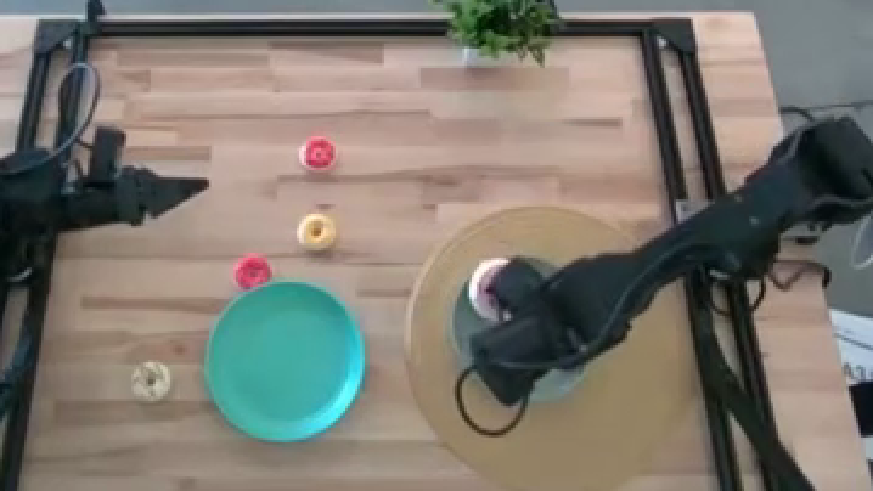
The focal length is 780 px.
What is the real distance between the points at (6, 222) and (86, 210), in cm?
8.4
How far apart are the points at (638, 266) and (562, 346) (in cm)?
10.5
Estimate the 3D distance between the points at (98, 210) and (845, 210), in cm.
73.1
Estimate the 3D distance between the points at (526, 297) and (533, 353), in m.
0.052
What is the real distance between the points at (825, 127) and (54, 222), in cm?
77.6
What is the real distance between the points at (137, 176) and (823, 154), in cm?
65.3
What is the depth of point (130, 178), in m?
0.816
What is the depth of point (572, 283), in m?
0.697
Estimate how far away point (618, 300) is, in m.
0.679
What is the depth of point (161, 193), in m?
0.889
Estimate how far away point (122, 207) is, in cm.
81.5
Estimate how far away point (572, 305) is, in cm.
69.6
